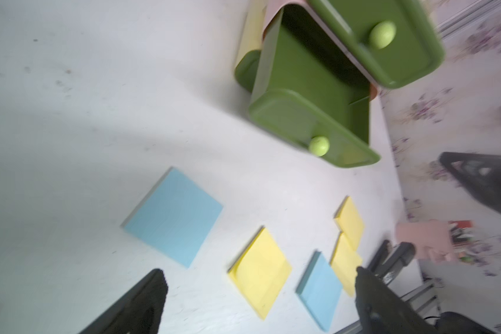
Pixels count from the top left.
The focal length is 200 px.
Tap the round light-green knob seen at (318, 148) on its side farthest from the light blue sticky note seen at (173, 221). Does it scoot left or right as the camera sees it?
Left
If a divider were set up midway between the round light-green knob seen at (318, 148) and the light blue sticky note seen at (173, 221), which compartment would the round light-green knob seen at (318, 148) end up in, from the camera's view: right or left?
Right
